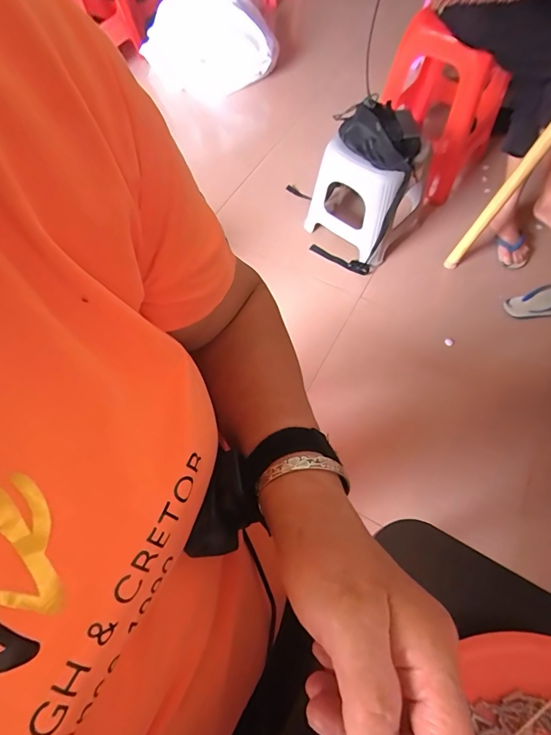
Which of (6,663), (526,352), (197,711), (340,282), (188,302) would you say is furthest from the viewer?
(340,282)

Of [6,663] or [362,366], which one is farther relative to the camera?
[362,366]

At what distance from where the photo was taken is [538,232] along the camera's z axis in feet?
4.43

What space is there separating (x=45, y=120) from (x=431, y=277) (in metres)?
1.34

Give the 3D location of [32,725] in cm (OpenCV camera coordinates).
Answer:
(-8.9, 13.0, 14.6)

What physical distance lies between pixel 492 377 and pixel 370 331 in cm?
36.6

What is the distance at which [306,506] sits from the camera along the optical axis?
0.20 meters

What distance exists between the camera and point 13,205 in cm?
13.9

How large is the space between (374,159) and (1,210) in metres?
1.15

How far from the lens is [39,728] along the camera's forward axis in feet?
0.48

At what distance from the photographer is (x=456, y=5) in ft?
3.29

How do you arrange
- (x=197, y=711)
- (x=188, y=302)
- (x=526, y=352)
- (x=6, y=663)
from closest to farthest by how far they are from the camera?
(x=6, y=663)
(x=188, y=302)
(x=197, y=711)
(x=526, y=352)

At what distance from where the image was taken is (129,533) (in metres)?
0.17

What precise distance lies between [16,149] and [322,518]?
0.637ft

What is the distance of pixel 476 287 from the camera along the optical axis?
1336 mm

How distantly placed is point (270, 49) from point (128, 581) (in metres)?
1.98

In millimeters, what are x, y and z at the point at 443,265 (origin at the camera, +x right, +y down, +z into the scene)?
(550, -334, 1312)

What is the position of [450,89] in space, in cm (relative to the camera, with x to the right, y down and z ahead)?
(65.6, -104.5, 150.7)

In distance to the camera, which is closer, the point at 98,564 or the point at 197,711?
the point at 98,564

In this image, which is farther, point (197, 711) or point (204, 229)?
point (197, 711)

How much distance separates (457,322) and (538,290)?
0.921ft

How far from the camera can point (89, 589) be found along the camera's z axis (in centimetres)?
16.0

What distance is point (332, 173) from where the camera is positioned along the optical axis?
119.7 centimetres
